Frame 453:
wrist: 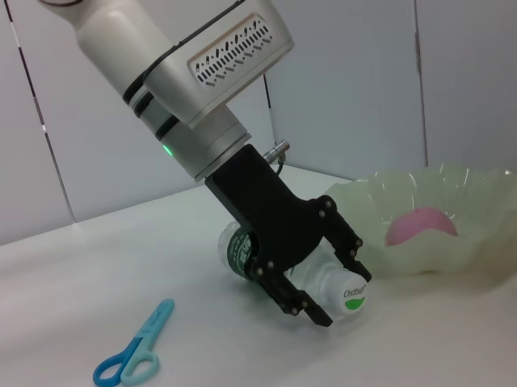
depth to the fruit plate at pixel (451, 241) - 399 millimetres.
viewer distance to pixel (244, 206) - 348 millimetres.
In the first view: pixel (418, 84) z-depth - 601 millimetres.
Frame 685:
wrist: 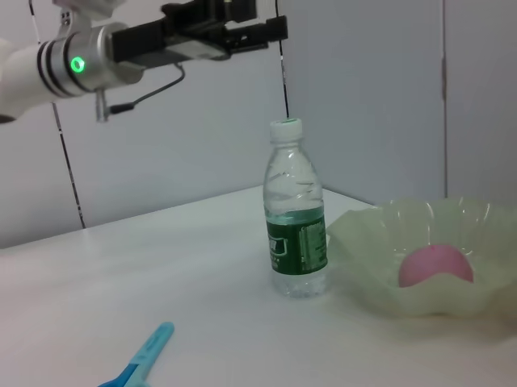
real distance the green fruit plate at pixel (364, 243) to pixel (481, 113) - 188 millimetres.
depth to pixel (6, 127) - 730 millimetres.
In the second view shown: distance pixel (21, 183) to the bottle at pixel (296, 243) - 498 millimetres.
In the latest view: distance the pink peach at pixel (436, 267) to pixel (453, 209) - 143 millimetres.
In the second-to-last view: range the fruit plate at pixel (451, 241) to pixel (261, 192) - 166 millimetres.
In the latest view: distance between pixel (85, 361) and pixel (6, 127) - 446 millimetres.
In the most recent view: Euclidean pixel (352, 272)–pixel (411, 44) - 317 millimetres.
